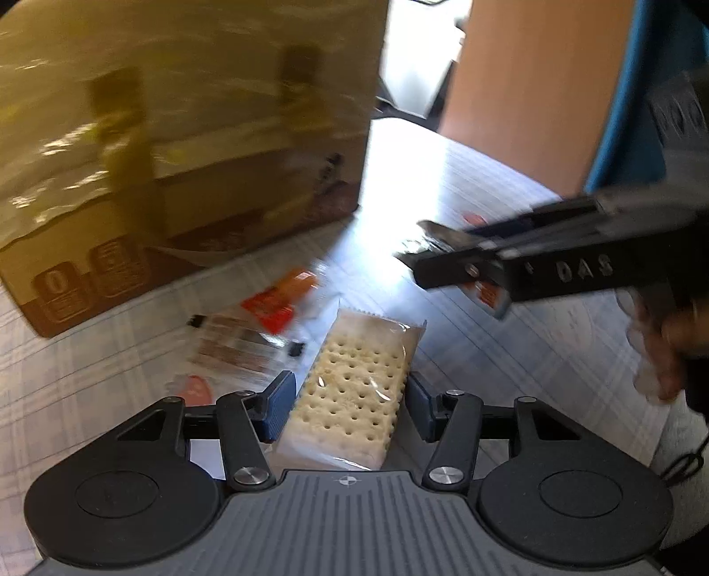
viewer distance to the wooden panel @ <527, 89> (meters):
0.40
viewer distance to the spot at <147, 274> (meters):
0.19
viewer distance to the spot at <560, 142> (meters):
0.40
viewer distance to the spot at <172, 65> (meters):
0.12
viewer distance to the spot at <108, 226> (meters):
0.15
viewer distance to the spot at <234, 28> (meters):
0.12
